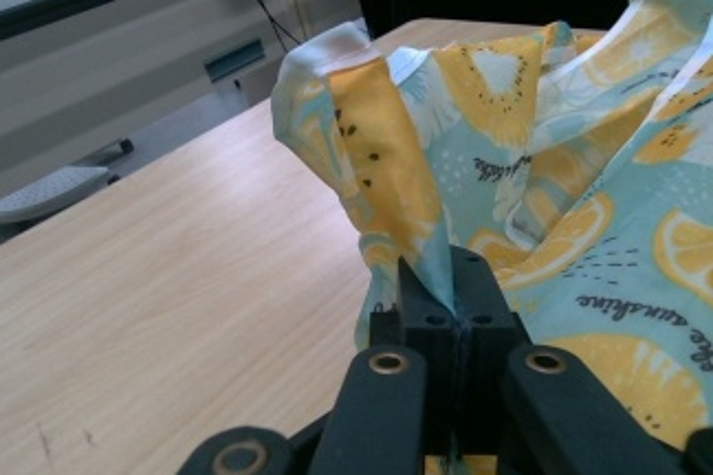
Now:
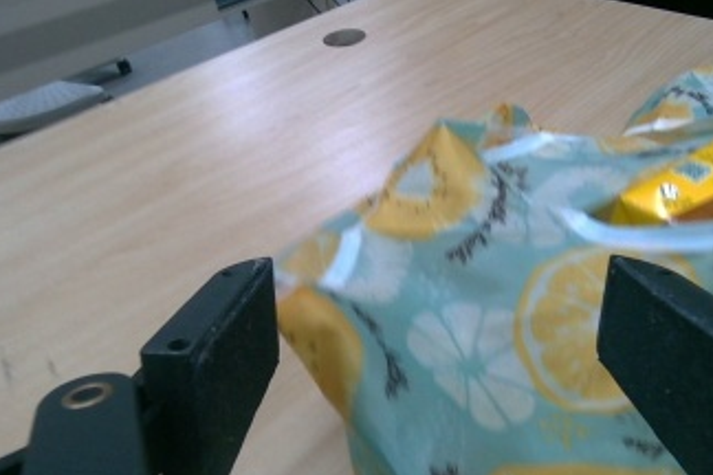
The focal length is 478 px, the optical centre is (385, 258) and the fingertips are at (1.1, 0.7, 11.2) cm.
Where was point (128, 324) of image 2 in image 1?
[159, 387]
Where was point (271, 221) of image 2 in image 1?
[285, 273]
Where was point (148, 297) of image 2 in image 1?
[175, 359]
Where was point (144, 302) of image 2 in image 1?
[171, 364]
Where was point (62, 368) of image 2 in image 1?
[99, 437]
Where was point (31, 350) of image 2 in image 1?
[68, 423]
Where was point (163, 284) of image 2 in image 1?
[189, 345]
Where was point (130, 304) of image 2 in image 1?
[159, 368]
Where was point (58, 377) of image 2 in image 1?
[96, 446]
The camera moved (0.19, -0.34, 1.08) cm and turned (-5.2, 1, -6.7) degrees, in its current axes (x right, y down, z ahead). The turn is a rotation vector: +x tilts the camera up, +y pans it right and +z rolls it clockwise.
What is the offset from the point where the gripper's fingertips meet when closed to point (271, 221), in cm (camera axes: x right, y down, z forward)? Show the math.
In image 1: (285, 273)
Lens distortion: small
With the camera's turn undone = (285, 273) rotated by (5.2, -1, 6.7) degrees = (277, 217)
Shift in x = 277 − 271 = 6 px, too small to triangulate
Estimated depth ≈ 32.8 cm
Right of the camera = (x − centre x) × depth / focal length = (271 − 385) × 32.8 / 478 = -7.8 cm
Down from the camera = (y − centre y) × depth / focal length = (221 − 258) × 32.8 / 478 = -2.5 cm
From the fingertips = (right, down, depth) − fingertips = (-7.8, -2.5, 32.8) − (1.1, 0.7, 11.2) = (-8.9, -3.2, 21.6) cm
Between the fingers? no
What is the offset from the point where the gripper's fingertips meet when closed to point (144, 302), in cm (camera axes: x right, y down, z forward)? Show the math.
In image 1: (171, 364)
Lens distortion: small
With the camera's turn undone = (171, 364) rotated by (5.2, -1, 6.7) degrees = (156, 294)
Shift in x = 156 − 144 = 12 px
Pixels from centre = 156 − 385 = -229 px
Depth = (focal length × move right − pixels from centre × move ahead) / shift = (478 × 0.19 − (-229) × 1.08) / 12 = (90.82 − (-247.32)) / 12 = 338.14 / 12 = 28.2 cm
Right of the camera = (x − centre x) × depth / focal length = (144 − 385) × 28.2 / 478 = -14.2 cm
Down from the camera = (y − centre y) × depth / focal length = (302 − 258) × 28.2 / 478 = 2.6 cm
From the fingertips = (right, down, depth) − fingertips = (-14.2, 2.6, 28.2) − (1.1, 0.7, 11.2) = (-15.3, 1.9, 17.0) cm
Between the fingers? no
